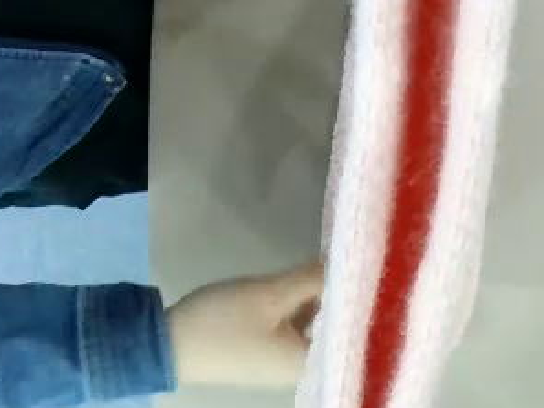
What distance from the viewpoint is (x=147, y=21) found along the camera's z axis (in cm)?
55.3

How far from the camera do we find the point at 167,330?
1.251 ft

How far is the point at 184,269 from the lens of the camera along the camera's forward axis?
1.852ft

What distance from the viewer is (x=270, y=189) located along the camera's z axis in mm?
525

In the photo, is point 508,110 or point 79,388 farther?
point 508,110

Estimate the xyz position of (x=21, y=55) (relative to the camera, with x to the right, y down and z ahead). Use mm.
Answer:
(-163, -100, 408)

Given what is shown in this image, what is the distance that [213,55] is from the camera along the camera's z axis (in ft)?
1.727

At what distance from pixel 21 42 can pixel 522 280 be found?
0.390m

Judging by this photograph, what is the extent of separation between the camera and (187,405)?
58.4 centimetres

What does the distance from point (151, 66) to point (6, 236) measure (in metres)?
1.384

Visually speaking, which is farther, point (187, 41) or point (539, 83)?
point (187, 41)

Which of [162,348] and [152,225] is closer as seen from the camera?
[162,348]

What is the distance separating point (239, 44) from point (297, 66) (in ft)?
0.172

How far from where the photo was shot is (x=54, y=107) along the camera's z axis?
45.7cm

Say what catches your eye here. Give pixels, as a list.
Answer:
- wrists (407, 204)

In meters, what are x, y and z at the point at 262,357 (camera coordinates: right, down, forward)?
(-0.006, 0.090, 0.383)

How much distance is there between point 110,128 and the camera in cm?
55.8

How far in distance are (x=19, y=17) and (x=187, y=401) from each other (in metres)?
0.362
